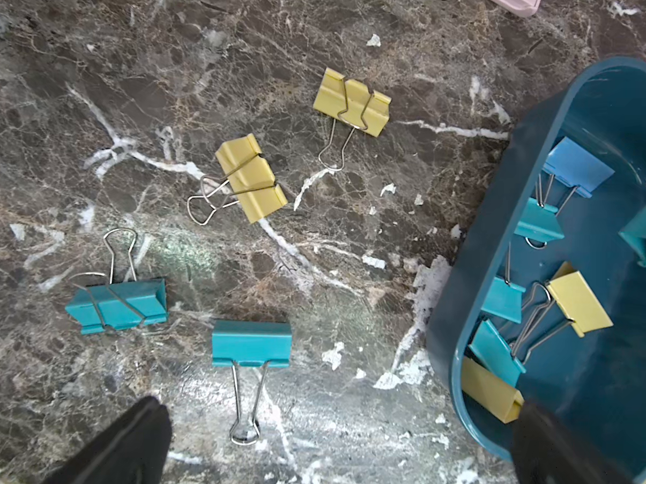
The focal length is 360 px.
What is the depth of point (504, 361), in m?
0.258
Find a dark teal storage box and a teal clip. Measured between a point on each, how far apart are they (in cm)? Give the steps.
Dark teal storage box: at (613, 382), depth ≈ 26.0 cm
Teal clip: at (248, 343), depth ≈ 23.1 cm
Offset in the image plane ≈ 25.9 cm
Depth offset = 26.0 - 23.1 = 2.9 cm
Straight-line distance = sqrt(offset in the image plane^2 + depth offset^2) = sqrt(25.9^2 + 2.9^2) = 26.1 cm
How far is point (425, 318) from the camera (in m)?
0.269
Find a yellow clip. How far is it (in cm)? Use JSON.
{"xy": [498, 397], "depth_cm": 23.2}
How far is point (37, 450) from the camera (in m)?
0.225
